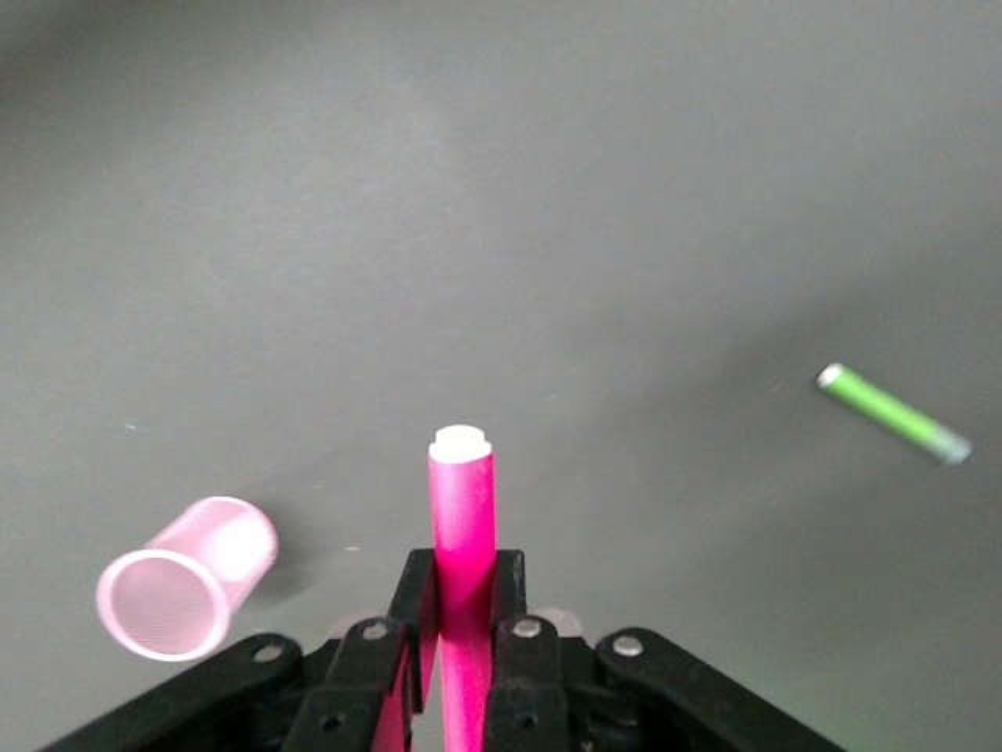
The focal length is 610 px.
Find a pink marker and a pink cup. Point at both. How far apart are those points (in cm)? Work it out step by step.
Pink marker: at (461, 461), depth ≈ 14.4 cm
Pink cup: at (173, 594), depth ≈ 48.4 cm
Gap across the image ≈ 29.9 cm
Depth gap = 48.4 - 14.4 = 34.0 cm
Distance = √(gap across the image² + depth gap²) = √(29.9² + 34.0²) = 45.3 cm
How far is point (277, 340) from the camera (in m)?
0.475
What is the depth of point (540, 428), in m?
0.487
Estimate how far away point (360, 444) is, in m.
0.495
